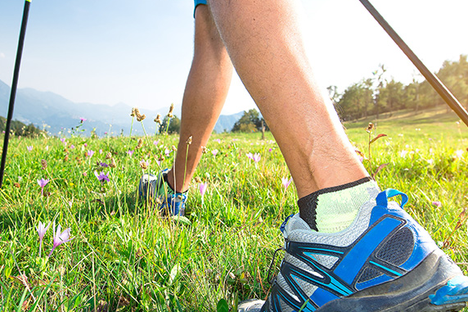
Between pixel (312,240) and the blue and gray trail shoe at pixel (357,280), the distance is 7cm.
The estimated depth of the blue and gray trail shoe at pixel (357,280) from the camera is 54cm.
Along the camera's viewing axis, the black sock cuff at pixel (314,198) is 57cm out.
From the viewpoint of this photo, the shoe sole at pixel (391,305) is 52cm away.
